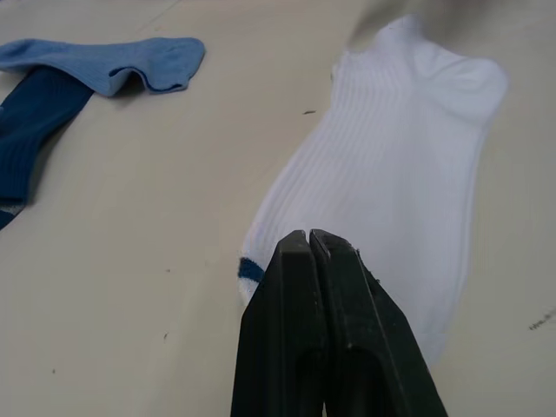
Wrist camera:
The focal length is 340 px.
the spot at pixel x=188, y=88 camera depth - 25.4cm
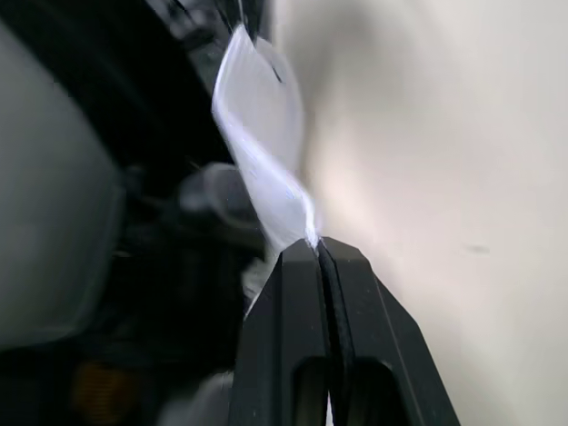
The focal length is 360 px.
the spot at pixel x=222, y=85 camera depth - 13.3cm
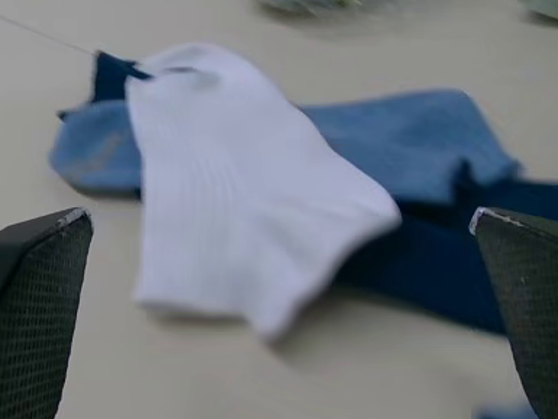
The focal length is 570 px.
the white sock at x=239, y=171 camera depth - 23.8cm
